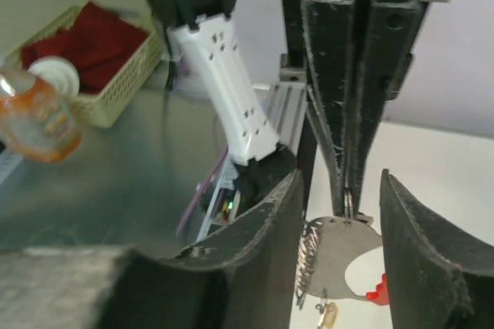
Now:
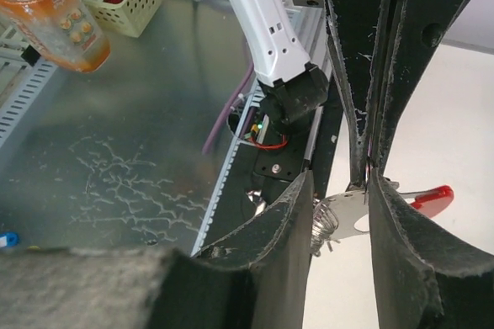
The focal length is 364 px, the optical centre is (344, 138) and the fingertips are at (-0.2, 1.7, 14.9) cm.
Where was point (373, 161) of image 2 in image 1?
[351, 190]
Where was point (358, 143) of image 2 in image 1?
[337, 175]
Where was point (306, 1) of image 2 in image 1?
[290, 77]
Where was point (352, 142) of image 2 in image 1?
[332, 175]
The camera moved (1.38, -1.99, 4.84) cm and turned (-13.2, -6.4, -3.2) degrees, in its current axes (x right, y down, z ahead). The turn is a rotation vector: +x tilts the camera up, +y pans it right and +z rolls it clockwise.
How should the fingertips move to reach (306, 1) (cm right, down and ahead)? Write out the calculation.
Match in image 1: (290, 77)
Lens distortion: small
Without the rotation = (290, 77) rotated by (13.2, 6.4, 3.2) degrees = (335, -15)
Disparity in x = 335 - 306 = 29 px
Pixels from centre = 335 - 344 = -9 px
Depth = (focal length * move right - pixels from centre * move ahead) / disparity = (364 * 1.38 - (-9) * 4.84) / 29 = (502.32 - (-43.56)) / 29 = 545.88 / 29 = 18.8 cm
Right of the camera = (x - centre x) * depth / focal length = (306 - 344) * 18.8 / 364 = -2.0 cm
Down from the camera = (y - centre y) * depth / focal length = (1 - 138) * 18.8 / 364 = -7.1 cm
From the fingertips = (right, down, depth) - fingertips = (-2.0, -7.1, 18.8) - (-0.2, 1.7, 14.9) = (-1.8, -8.8, 3.9) cm
If I closed now, would that point be between the fingertips? no
